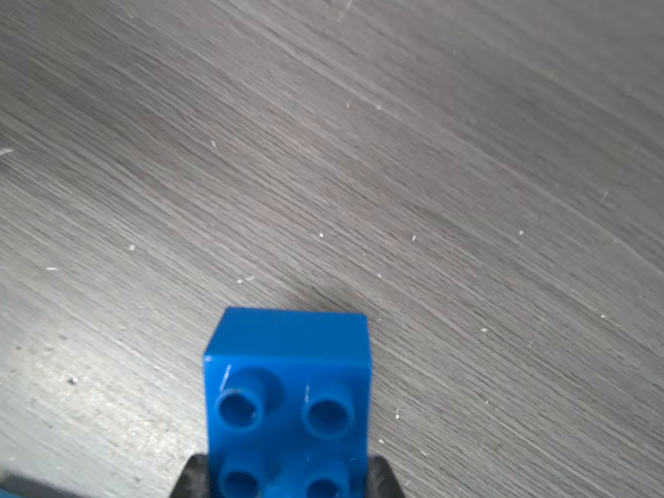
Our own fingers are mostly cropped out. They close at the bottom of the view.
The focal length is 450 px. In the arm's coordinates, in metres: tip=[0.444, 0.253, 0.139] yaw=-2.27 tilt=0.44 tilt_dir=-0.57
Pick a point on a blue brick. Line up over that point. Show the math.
Blue brick: pixel (288, 369)
Going straight down, the gripper lands at: (334, 481)
Offset right in the image ≈ -0.008 m
Offset up in the image ≈ 0.027 m
Image right, in the arm's axes = (cos(yaw), sin(yaw)) = (cos(-2.27), sin(-2.27)) = (-0.644, -0.765)
Image up, in the arm's axes = (-sin(yaw), cos(yaw)) = (0.765, -0.644)
Move = offset right × image right + offset up × image up = -0.008 × (-0.644, -0.765) + 0.027 × (0.765, -0.644) = (0.026, -0.011) m
Goal = tip + move = (0.444, 0.253) + (0.026, -0.011) = (0.470, 0.242) m
Length of the move = √(0.026² + (-0.011)²) = 0.028 m
Lined up before moving (within 0.02 m)? 0.028 ≥ 0.02, so no
